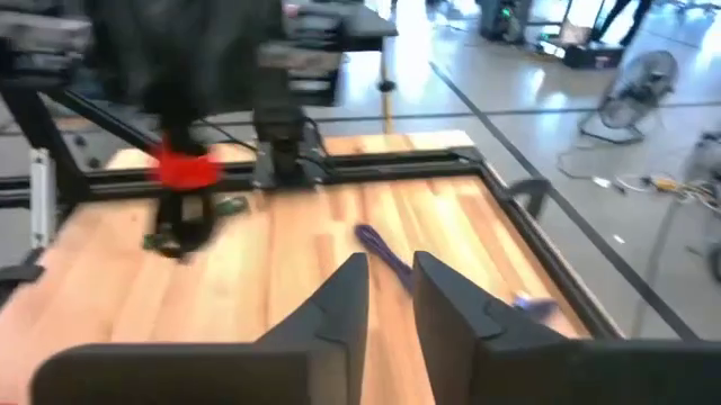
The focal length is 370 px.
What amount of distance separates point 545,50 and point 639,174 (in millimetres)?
2527

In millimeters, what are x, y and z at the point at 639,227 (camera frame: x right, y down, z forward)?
(1466, 119, 1876)

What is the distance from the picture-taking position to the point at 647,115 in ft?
8.629

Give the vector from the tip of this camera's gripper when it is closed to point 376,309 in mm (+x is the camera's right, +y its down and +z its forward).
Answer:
(14, 115, 354)

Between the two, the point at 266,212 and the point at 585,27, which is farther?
the point at 585,27

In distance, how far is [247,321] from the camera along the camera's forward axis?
449 millimetres

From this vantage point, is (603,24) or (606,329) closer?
(606,329)

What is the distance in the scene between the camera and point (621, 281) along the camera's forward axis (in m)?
1.595

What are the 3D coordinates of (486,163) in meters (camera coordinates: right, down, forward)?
(0.250, -0.080, 0.706)

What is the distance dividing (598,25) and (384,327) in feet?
15.726

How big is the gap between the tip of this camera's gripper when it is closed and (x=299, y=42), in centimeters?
17.8

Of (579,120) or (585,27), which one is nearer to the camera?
(579,120)

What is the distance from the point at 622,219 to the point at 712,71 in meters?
3.016

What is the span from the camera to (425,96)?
3.258 m

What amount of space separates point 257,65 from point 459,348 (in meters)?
0.186

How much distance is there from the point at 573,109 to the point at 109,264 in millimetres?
3450

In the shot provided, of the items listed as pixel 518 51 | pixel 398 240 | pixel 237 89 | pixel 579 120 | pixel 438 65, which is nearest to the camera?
pixel 237 89

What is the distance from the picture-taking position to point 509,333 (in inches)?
2.42

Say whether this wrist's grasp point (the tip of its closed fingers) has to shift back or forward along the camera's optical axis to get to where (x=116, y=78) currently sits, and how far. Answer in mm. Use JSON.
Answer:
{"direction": "forward", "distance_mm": 73}

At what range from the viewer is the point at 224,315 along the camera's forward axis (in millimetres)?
454

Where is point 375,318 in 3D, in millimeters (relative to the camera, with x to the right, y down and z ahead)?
(23, 142, 453)

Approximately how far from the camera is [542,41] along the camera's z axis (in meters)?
4.193

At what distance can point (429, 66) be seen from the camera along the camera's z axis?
3838mm

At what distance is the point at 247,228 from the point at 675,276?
1.932 m

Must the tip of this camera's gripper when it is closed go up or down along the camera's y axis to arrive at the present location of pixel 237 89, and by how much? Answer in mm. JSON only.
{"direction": "up", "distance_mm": 83}

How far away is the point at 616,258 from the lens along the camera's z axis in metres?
1.704

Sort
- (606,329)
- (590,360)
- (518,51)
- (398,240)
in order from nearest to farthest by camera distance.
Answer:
1. (590,360)
2. (606,329)
3. (398,240)
4. (518,51)
